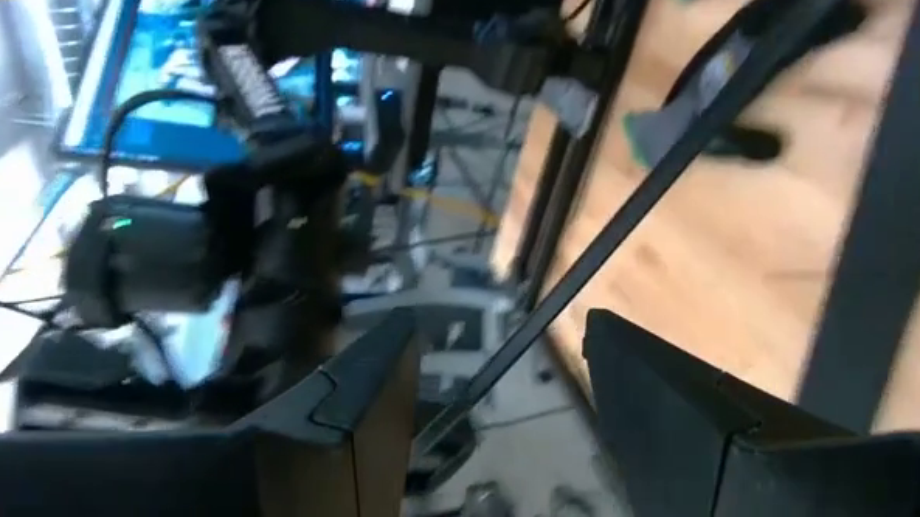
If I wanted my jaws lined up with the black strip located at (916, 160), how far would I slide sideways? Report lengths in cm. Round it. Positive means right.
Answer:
27
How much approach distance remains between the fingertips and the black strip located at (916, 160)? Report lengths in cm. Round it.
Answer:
22
